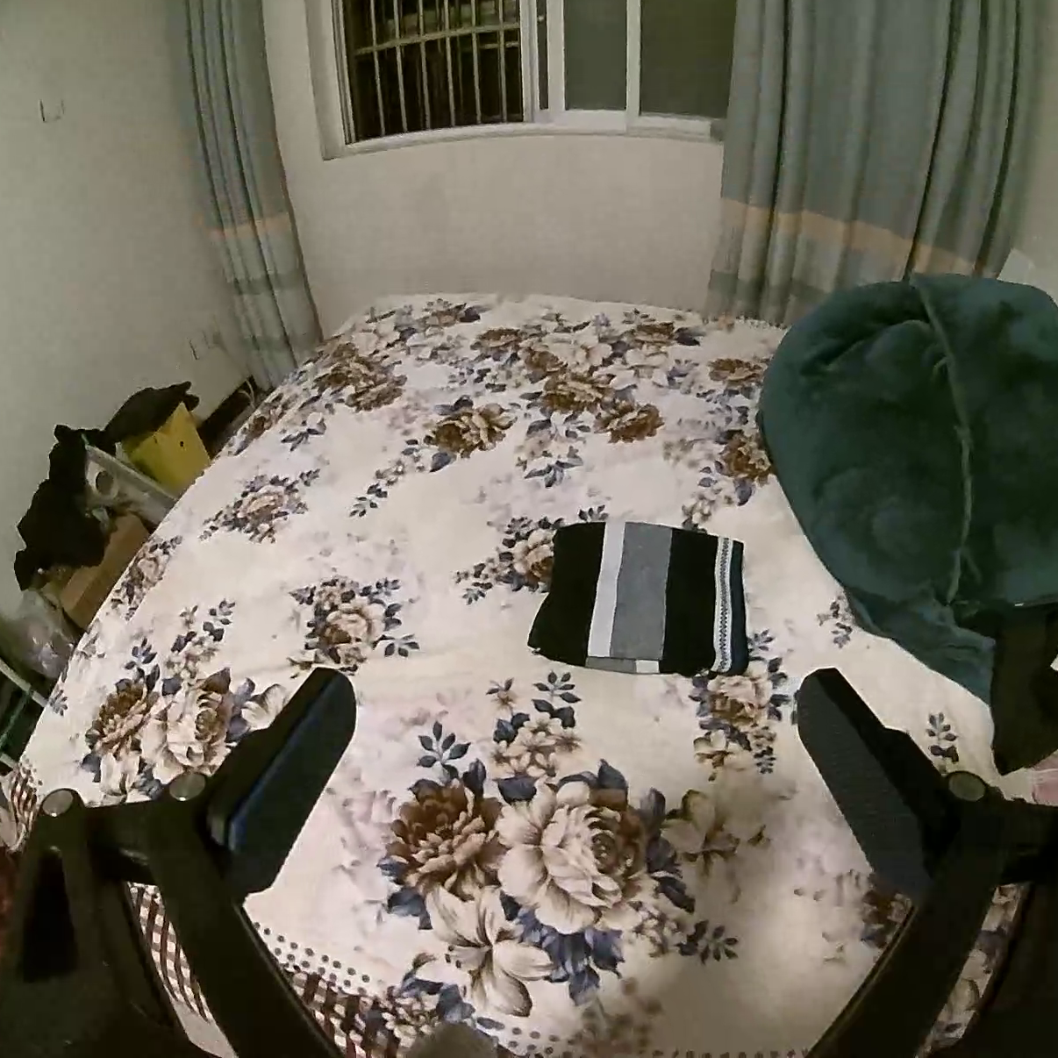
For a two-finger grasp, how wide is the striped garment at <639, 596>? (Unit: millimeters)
284 millimeters
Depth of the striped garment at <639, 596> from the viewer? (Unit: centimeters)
77 centimeters
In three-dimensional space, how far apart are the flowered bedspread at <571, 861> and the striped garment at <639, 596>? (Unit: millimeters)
382 millimeters
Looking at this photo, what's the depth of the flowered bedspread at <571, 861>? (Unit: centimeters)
52 centimeters
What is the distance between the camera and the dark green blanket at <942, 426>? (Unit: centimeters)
75 centimeters
